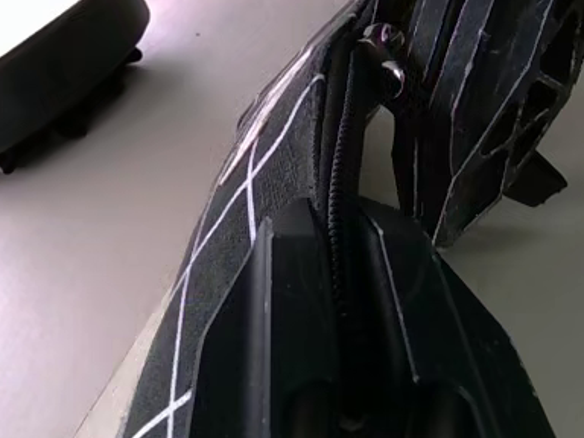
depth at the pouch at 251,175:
13.3 centimeters
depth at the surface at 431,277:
7.3 centimeters
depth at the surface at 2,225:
35.0 centimeters
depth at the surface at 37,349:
25.2 centimeters
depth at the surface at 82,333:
24.5 centimeters
